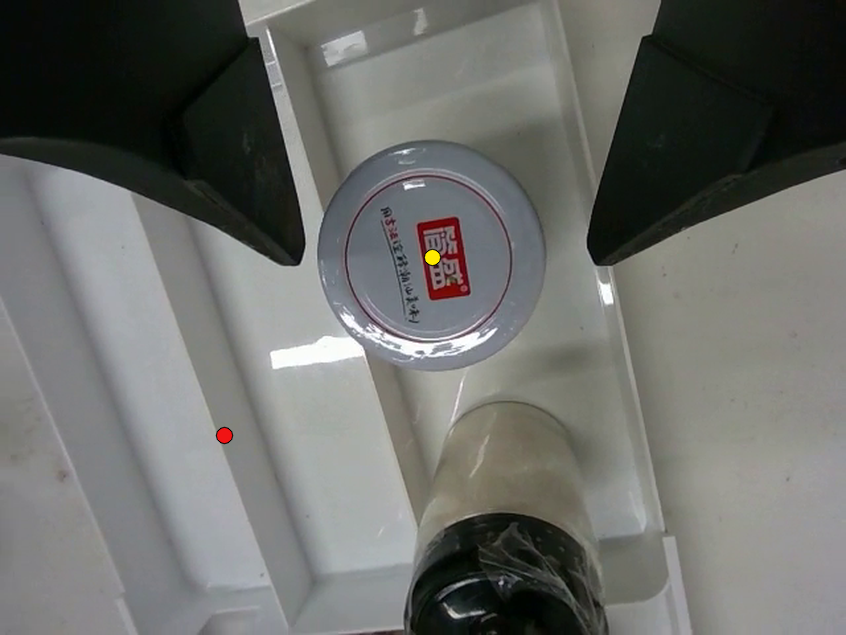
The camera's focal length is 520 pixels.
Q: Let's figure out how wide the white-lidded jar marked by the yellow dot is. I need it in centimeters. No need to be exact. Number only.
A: 6
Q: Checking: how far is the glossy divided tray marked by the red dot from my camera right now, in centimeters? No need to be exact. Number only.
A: 24
